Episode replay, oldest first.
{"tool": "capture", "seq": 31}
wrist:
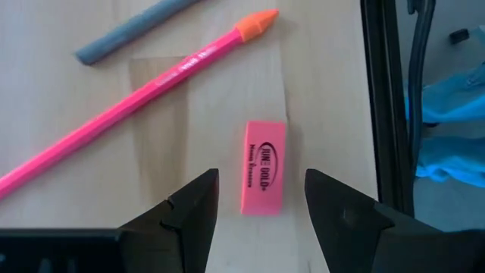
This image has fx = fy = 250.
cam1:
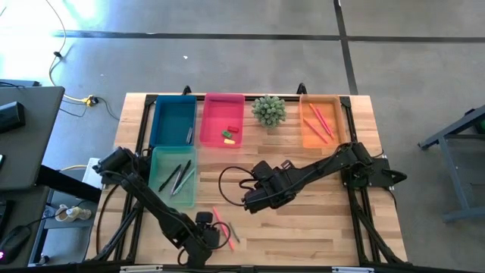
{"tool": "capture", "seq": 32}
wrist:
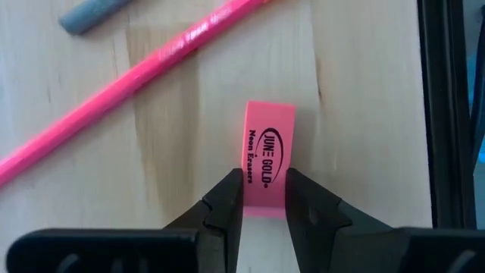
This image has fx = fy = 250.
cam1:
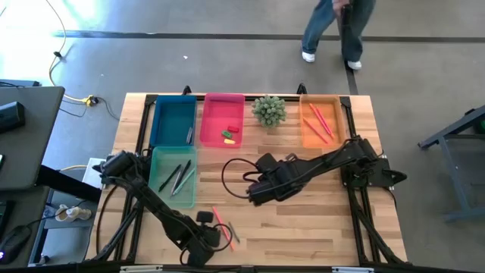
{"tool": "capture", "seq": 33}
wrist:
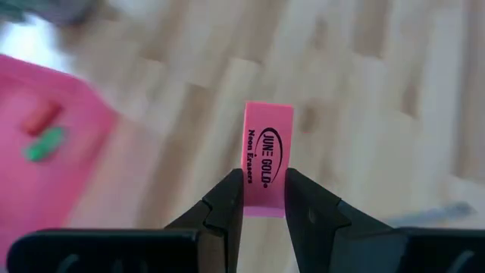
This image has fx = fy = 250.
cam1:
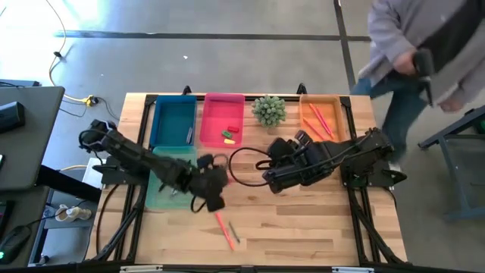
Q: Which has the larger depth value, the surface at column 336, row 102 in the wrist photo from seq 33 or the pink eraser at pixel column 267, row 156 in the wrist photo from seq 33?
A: The surface at column 336, row 102 in the wrist photo from seq 33.
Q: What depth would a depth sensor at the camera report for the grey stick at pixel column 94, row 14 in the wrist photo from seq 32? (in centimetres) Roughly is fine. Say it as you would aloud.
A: Ten centimetres.
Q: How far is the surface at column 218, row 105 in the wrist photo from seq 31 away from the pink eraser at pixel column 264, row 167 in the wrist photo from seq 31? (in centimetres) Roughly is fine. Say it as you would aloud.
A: Four centimetres.
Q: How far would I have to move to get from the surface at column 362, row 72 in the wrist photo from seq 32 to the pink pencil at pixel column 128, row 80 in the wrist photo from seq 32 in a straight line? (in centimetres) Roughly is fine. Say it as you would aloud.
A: Ten centimetres.
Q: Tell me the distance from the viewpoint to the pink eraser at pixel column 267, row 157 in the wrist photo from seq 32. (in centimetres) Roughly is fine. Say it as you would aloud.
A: Ten centimetres.
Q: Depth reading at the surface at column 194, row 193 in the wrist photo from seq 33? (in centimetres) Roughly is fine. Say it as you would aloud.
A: Twenty-seven centimetres.
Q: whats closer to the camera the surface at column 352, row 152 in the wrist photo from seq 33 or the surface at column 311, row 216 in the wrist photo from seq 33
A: The surface at column 311, row 216 in the wrist photo from seq 33.
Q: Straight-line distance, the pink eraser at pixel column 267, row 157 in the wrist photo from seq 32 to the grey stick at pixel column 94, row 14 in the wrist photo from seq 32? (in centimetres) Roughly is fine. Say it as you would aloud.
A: Nine centimetres.
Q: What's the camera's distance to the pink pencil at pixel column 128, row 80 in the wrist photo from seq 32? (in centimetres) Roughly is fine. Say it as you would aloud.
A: Ten centimetres.
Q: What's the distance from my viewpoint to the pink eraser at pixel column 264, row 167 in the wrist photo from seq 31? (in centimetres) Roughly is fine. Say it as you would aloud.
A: Thirteen centimetres.
